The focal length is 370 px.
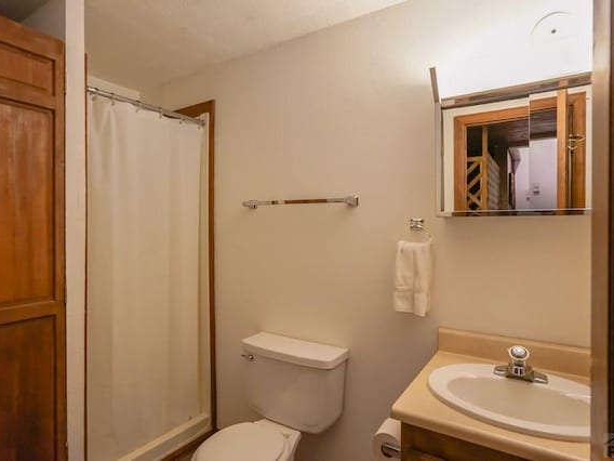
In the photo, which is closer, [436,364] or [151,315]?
[436,364]

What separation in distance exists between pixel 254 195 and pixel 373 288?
2.79 feet

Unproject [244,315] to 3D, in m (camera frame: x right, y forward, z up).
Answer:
(-0.36, 2.12, -0.49)

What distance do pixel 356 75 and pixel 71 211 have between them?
134 centimetres

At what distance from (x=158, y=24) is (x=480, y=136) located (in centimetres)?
155

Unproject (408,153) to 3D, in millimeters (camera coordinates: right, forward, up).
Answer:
(436, 1603, 333)

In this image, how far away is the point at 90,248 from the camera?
1743 millimetres

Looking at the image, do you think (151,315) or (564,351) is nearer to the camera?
(564,351)

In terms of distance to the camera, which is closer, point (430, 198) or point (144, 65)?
point (430, 198)

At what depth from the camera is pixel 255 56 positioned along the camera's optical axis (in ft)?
6.73

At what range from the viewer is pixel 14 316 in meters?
1.23

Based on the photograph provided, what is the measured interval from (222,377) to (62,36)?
73.8 inches

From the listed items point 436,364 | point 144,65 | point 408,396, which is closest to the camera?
point 408,396

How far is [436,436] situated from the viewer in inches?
41.5

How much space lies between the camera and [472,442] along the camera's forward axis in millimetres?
973

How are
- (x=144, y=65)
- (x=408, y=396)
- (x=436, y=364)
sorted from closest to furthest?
(x=408, y=396), (x=436, y=364), (x=144, y=65)

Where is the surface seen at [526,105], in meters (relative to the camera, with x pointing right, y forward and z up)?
(0.79, 1.34, 0.45)

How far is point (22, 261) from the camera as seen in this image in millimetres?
1259

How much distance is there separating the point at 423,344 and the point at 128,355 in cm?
146

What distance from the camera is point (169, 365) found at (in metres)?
2.10

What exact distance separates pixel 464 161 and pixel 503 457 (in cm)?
99

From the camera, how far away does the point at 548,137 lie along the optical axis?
4.27ft

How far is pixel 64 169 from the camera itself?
136 cm
